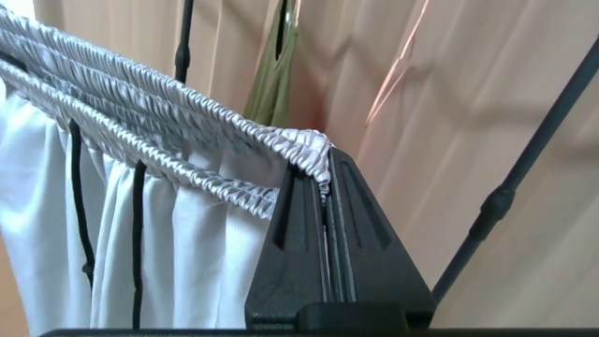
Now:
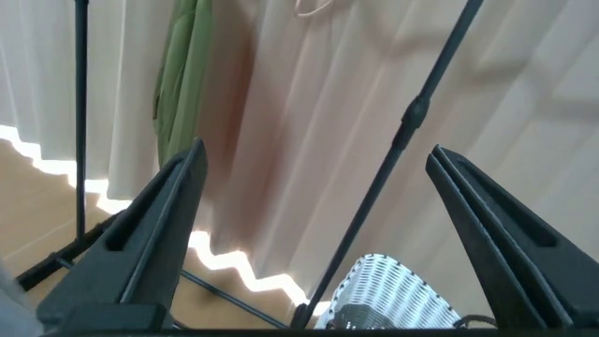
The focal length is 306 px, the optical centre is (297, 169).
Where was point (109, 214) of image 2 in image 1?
hidden
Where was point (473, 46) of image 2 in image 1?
[567, 121]
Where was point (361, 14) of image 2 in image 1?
[435, 87]
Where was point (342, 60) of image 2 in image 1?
[413, 130]
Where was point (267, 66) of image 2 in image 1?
[335, 132]
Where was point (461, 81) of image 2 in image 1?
[552, 157]
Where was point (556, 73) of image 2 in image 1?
out of view
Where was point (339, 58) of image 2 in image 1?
[410, 128]
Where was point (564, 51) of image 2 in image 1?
out of view
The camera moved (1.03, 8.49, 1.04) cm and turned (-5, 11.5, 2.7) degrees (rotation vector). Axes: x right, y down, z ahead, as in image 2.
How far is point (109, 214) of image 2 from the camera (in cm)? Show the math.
Same point in image 1: hidden, so can't triangulate
Depth by eye ≈ 103.0 cm
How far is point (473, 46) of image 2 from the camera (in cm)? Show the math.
Same point in image 1: (567, 121)
Lens distortion: small
Without the rotation = (567, 121) rotated by (5, -11.5, -2.7) degrees = (474, 92)
Parallax in y = 92 − 46 = 46 px
Pixels from centre = 92 − 169 = -77 px
Depth = (focal length × move down − pixels from centre × move ahead) / parallax = (306 × 8.49 − (-77) × 1.04) / 46 = (2597.94 − (-80.08)) / 46 = 2678.02 / 46 = 58.2 cm
